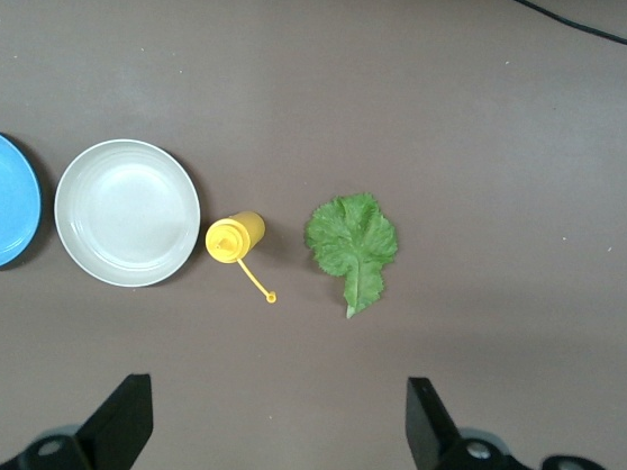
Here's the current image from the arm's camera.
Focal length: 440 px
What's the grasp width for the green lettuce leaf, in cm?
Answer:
11.0 cm
